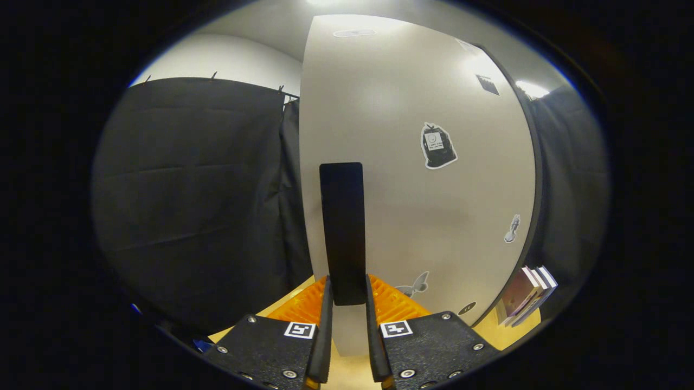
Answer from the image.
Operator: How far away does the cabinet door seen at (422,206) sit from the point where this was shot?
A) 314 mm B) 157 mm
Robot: B)
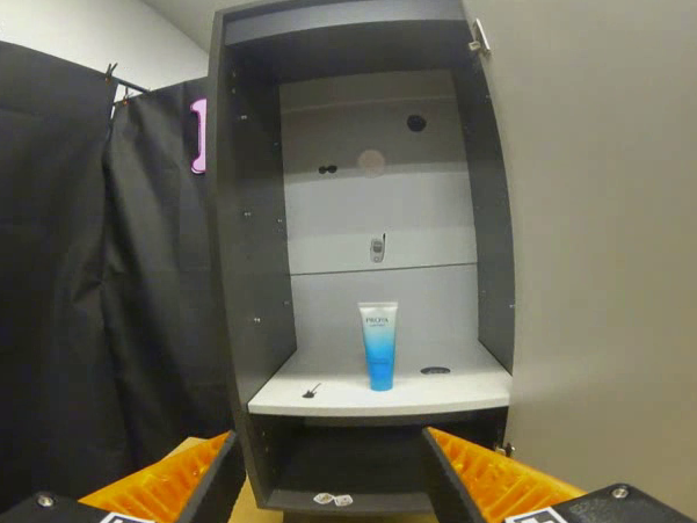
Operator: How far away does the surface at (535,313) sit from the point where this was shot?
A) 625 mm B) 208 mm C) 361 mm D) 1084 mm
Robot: C)
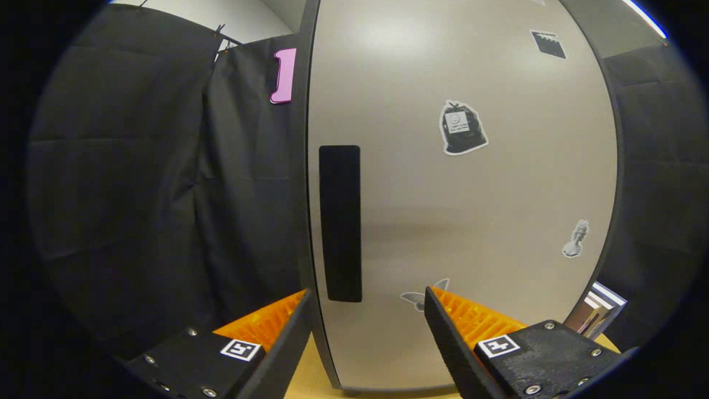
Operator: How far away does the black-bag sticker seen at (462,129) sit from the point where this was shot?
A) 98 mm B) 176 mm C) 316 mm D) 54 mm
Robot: B)
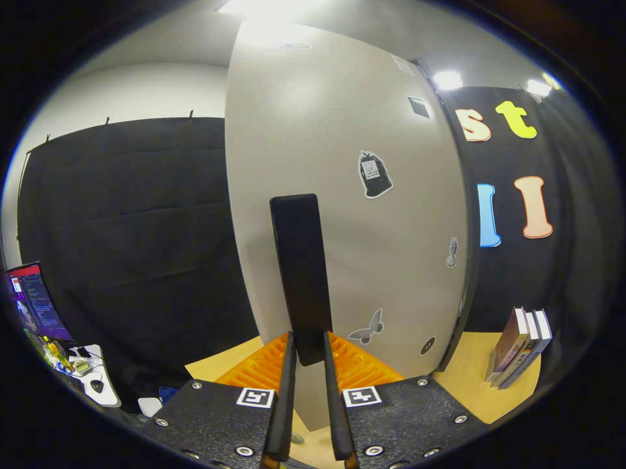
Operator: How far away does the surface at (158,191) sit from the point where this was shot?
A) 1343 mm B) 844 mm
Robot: B)
